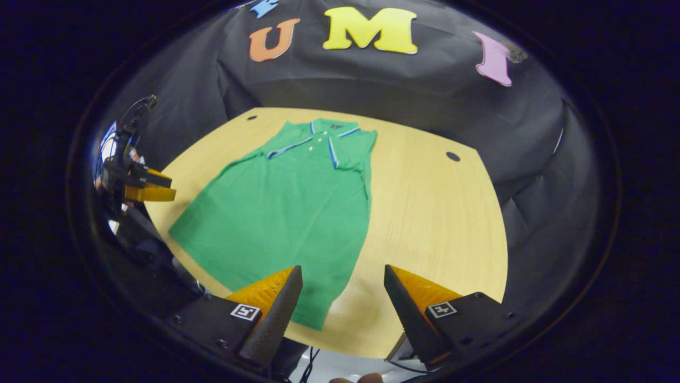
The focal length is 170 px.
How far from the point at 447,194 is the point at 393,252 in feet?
0.709

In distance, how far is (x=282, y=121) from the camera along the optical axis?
0.601m

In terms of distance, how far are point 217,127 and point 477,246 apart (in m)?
1.230

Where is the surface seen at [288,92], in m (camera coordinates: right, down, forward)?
(-0.237, -0.537, 0.629)

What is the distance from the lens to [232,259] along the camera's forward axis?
225mm

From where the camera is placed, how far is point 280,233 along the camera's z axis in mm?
268

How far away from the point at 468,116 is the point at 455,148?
0.521ft

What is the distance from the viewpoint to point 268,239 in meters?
0.258

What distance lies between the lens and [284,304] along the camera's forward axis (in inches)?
3.42

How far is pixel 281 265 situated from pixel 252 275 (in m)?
0.055

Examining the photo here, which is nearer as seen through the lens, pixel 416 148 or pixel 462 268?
pixel 462 268

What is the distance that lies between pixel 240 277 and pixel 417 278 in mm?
248

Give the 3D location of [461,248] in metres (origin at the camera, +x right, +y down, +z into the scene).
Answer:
(0.227, 0.112, 0.249)

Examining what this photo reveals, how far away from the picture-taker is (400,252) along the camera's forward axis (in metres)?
0.252

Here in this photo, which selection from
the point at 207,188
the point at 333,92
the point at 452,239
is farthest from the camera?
the point at 333,92

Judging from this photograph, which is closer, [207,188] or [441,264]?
[441,264]

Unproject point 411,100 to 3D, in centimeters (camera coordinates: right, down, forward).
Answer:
(25.8, -39.4, 49.3)

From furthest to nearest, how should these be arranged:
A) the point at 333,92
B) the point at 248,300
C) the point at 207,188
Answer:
1. the point at 333,92
2. the point at 207,188
3. the point at 248,300

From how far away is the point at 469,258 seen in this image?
23.3 centimetres

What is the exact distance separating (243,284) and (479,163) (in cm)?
75.4

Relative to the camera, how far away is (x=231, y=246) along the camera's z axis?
24.2cm

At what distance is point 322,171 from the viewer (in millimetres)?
380

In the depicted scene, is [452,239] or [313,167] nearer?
[452,239]
